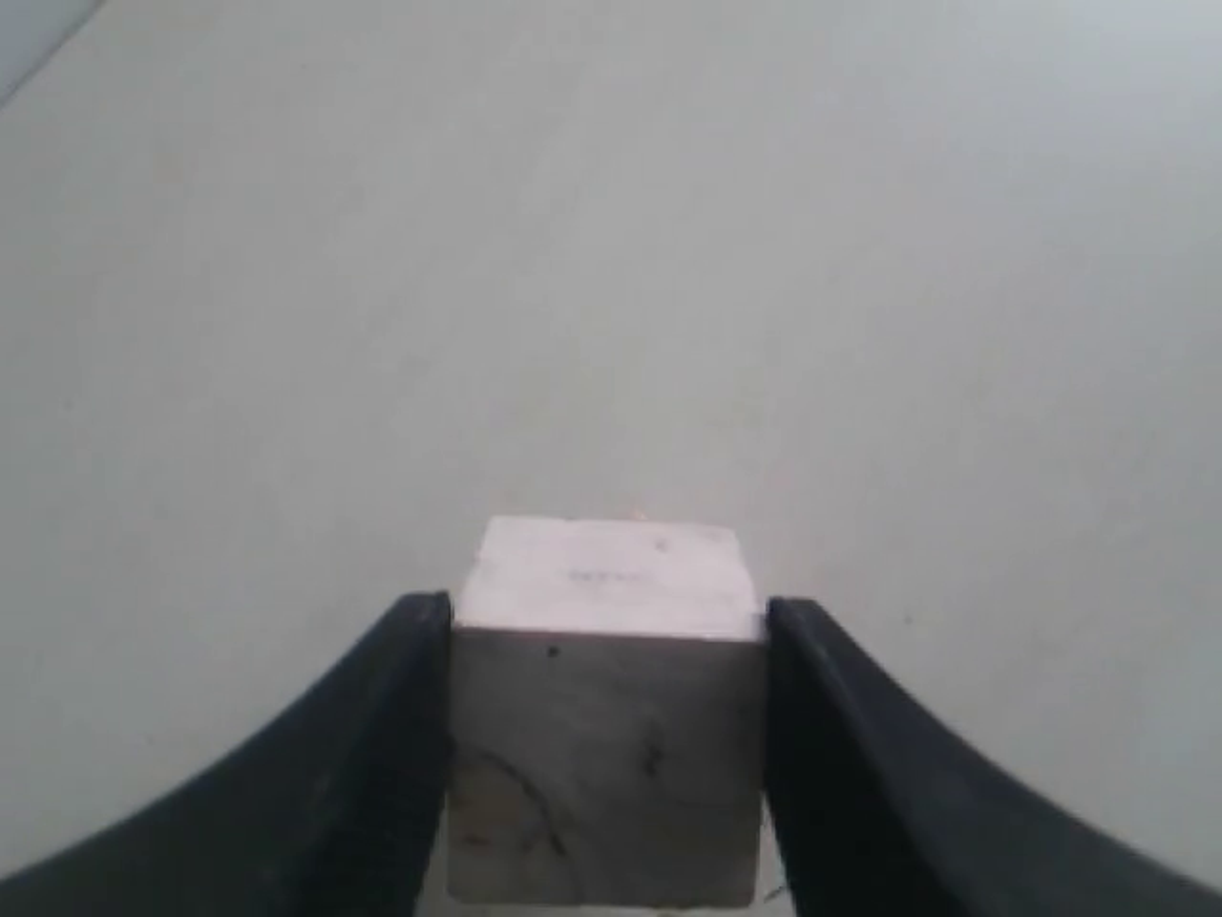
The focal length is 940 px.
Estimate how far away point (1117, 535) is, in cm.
39.2
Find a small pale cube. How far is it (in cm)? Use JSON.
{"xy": [608, 663], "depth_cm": 9.8}
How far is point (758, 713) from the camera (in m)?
0.114
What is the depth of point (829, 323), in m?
0.407
